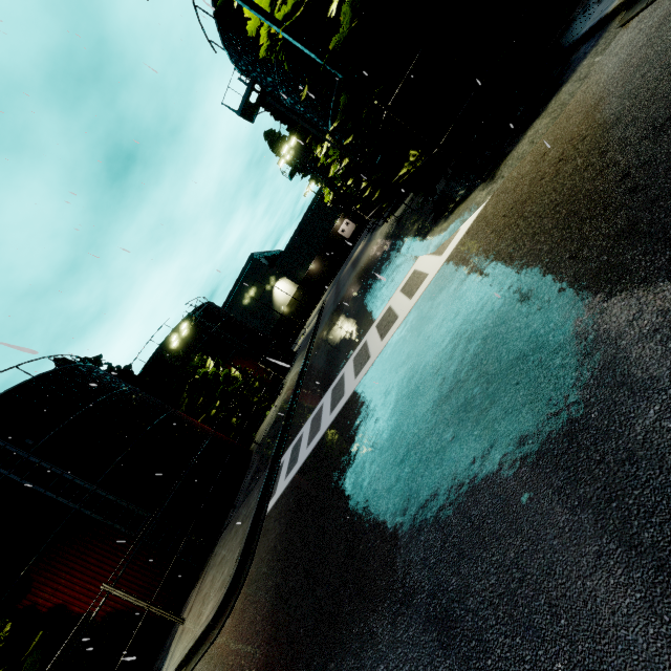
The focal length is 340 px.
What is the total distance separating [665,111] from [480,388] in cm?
391

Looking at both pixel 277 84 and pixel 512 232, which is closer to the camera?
pixel 512 232

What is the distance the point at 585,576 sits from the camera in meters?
2.15

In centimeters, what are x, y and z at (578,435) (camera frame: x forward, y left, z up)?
(272, -197, -81)

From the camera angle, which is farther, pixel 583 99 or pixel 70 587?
pixel 70 587

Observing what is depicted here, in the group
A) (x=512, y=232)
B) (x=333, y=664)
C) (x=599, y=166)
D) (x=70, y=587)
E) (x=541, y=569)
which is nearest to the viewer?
(x=541, y=569)

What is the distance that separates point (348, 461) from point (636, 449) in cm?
521

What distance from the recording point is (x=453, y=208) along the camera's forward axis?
1015cm

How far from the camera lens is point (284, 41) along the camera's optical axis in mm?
9250

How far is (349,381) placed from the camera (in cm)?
1042

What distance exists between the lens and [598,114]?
213 inches

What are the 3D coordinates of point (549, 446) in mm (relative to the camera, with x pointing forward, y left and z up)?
(2895, -1850, -954)

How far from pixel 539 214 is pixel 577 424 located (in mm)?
3905

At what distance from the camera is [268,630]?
5848 millimetres

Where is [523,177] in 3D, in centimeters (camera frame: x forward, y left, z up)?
(679, -381, 319)

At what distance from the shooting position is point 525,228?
217 inches

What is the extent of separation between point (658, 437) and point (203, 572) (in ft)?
52.4

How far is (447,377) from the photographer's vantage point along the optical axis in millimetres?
5121

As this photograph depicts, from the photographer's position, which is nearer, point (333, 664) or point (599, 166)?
point (333, 664)

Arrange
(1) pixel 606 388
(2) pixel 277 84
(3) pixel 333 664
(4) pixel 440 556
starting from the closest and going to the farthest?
(1) pixel 606 388
(4) pixel 440 556
(3) pixel 333 664
(2) pixel 277 84

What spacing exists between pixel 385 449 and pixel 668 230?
14.6 feet

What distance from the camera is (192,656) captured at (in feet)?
29.3

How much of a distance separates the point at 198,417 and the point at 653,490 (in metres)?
30.4
